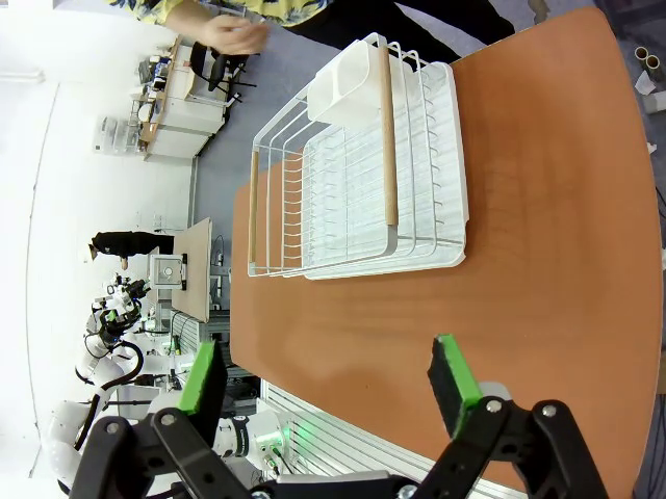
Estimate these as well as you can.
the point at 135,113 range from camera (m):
4.53
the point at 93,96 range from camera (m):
4.35
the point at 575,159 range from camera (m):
0.36
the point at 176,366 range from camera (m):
2.00
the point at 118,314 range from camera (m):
1.05
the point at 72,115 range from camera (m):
4.19
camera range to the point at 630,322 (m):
0.29
